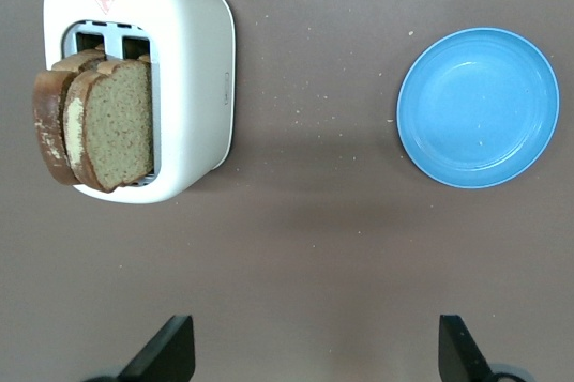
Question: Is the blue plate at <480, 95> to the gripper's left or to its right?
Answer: I'd say right.

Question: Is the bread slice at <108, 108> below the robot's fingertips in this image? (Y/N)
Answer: N.

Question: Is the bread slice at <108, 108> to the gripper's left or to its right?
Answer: I'd say left.

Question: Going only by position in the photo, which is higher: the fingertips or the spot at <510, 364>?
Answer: The fingertips are higher in the photo.

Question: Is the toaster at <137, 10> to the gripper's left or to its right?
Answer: I'd say left.

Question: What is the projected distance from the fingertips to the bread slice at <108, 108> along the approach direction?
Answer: The bread slice at <108, 108>: 0.180 m.

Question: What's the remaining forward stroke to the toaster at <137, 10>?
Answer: That'd be 0.206 m.

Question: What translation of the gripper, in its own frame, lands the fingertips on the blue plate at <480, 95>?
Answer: Shift 0.180 m to the right, 0.120 m up and 0.367 m forward.

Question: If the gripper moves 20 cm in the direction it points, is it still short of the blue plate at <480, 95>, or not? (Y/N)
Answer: Y.

